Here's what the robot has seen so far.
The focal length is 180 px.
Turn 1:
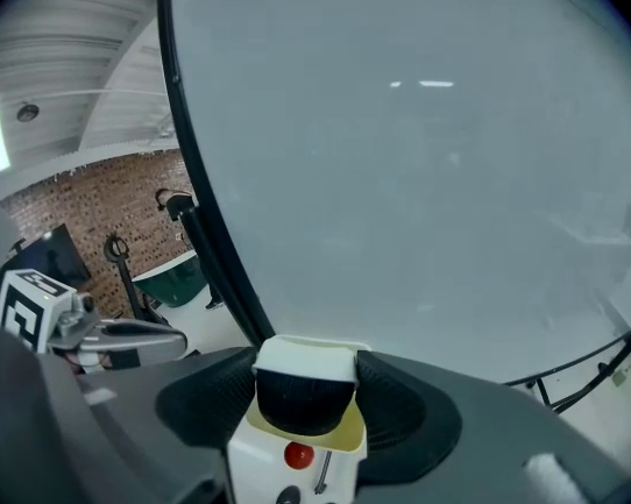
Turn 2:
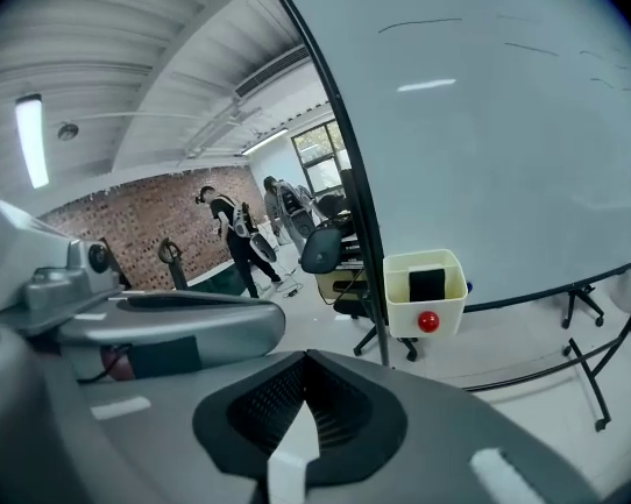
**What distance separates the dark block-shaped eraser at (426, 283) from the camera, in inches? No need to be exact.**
9 inches.

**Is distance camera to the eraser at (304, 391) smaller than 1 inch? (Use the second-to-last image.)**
No.

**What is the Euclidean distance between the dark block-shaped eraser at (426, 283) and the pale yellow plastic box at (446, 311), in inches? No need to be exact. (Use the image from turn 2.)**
2 inches.

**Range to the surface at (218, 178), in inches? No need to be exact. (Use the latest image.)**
146 inches.

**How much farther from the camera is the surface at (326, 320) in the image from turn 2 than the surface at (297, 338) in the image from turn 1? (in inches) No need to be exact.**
54 inches.

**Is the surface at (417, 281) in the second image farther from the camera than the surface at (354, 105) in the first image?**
Yes.

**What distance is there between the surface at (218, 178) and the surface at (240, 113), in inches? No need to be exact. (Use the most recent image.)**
71 inches.

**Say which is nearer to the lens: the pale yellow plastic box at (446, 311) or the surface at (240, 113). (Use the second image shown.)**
The pale yellow plastic box at (446, 311).

